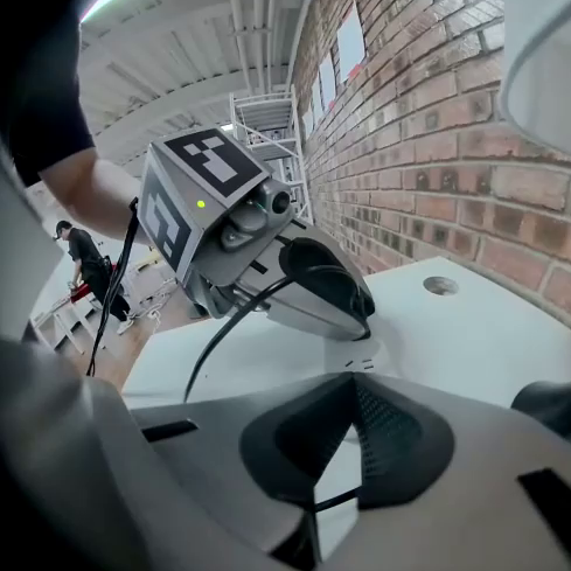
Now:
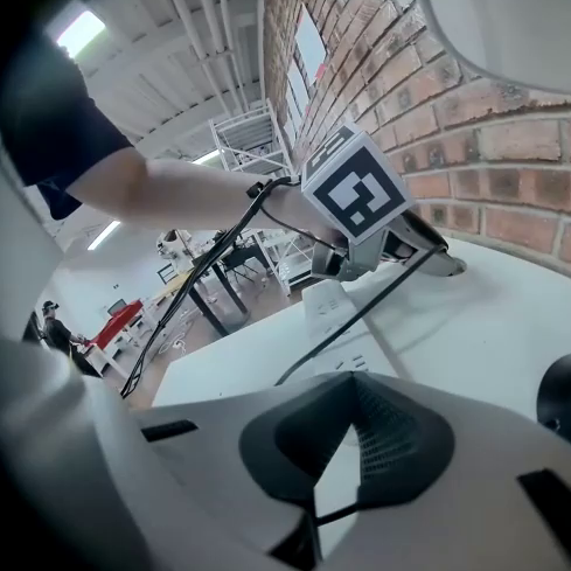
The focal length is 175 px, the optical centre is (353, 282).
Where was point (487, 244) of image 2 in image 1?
[480, 272]
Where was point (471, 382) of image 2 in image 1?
[453, 393]
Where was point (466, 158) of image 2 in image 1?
[477, 189]
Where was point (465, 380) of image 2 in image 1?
[448, 390]
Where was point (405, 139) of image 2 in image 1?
[423, 158]
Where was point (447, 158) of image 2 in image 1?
[460, 185]
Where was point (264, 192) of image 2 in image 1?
moved
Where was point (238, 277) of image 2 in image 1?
hidden
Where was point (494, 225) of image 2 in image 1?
[490, 256]
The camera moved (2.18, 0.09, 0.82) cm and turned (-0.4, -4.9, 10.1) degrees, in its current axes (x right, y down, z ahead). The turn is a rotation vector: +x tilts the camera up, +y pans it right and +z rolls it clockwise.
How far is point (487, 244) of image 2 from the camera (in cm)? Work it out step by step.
Same point in image 1: (480, 272)
Lens distortion: too large to triangulate
Depth by eye: about 25.0 cm
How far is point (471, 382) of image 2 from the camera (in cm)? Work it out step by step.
Same point in image 1: (453, 393)
Lens distortion: too large to triangulate
Depth by eye: about 10.7 cm
